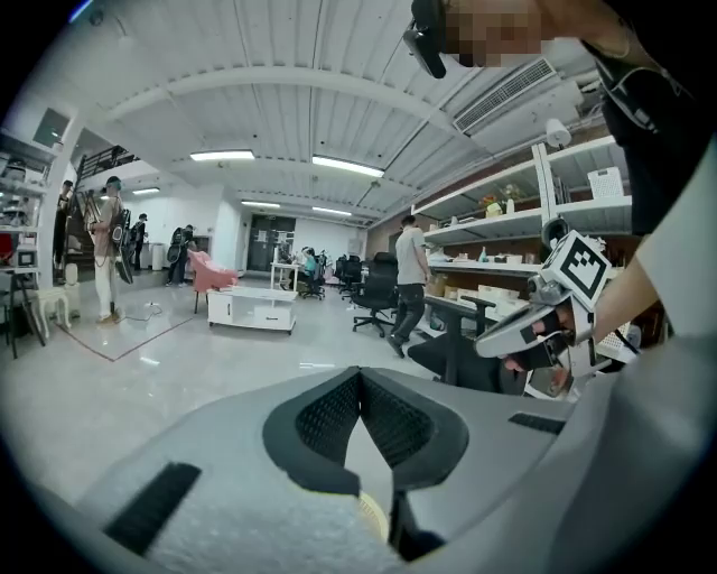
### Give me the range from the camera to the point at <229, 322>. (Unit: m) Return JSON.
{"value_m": 1.58}

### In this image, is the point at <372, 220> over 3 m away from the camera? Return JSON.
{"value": true}

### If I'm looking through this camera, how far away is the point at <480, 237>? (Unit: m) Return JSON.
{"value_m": 1.85}

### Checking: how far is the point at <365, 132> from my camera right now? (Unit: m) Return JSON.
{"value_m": 2.07}

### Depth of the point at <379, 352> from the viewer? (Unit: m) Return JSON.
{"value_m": 1.69}

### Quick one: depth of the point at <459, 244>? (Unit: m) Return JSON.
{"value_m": 2.35}

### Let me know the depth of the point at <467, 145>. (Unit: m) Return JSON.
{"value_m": 1.86}

